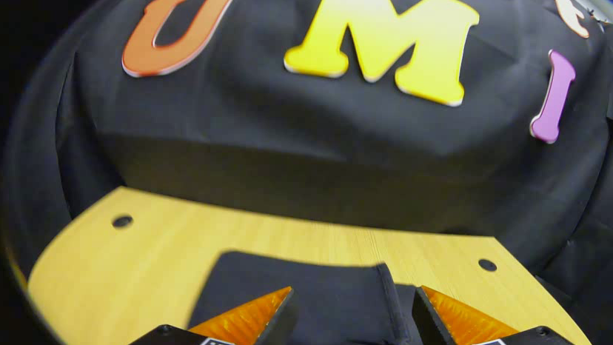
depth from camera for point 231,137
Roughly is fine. ~0.41 meters
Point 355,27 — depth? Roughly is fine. ~0.32 meters
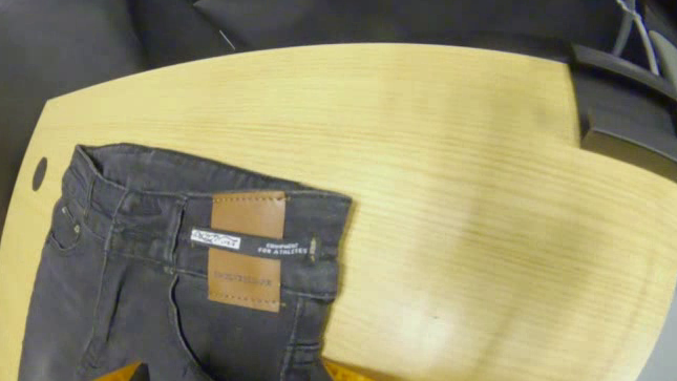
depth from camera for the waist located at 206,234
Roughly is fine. ~0.17 meters
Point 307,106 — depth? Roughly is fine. ~0.18 meters
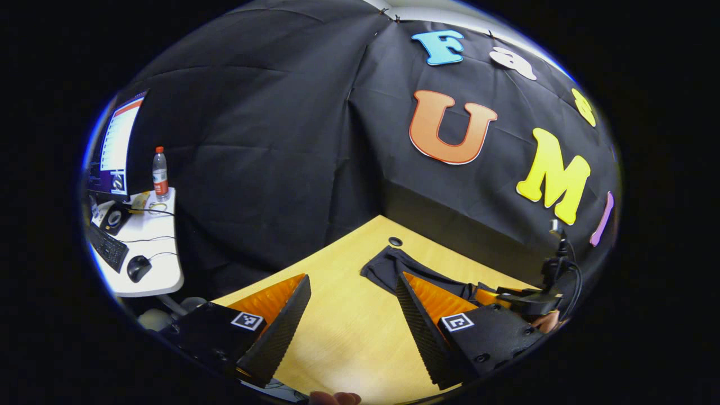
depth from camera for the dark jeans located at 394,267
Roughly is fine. ~0.51 meters
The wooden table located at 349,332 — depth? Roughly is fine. ~0.30 meters
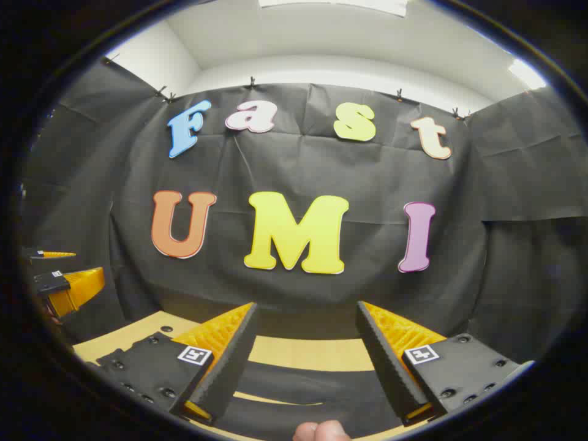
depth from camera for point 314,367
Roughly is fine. ~0.49 meters
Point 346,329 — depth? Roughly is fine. ~0.64 meters
